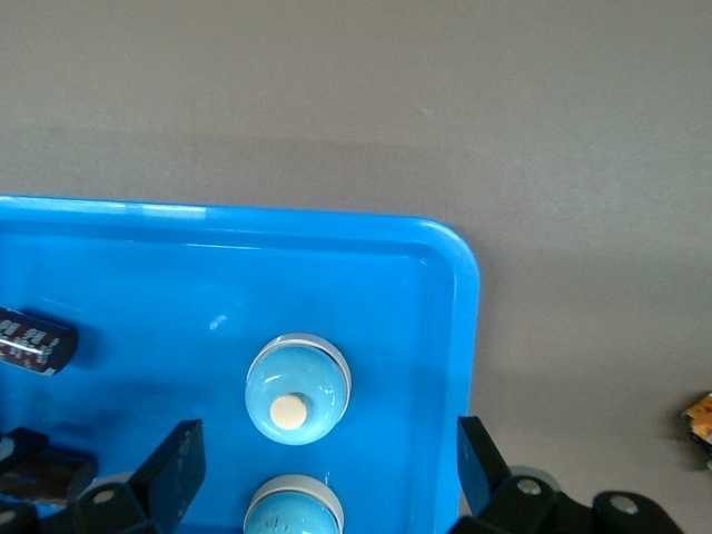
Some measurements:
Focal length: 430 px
Q: Does the gap between the lens and the point at (38, 97) exceed 0.4 meters? Answer yes or no.
A: No
Q: Does the gap between the lens and the point at (596, 484) exceed 0.5 meters? Answer yes or no.
A: No
Q: Does the gap between the lens and the point at (511, 245) exceed 0.6 meters? Answer yes or no.
A: No
Q: Does the gap between the lens and the point at (527, 362) exceed 0.19 meters? Answer yes or no.
A: Yes
Q: Does the gap between the lens and the point at (55, 245) exceed 0.1 meters? Answer yes or no.
A: Yes
Q: Does the gap between the lens and the point at (325, 504) exceed 0.5 meters? Answer yes or no.
A: No
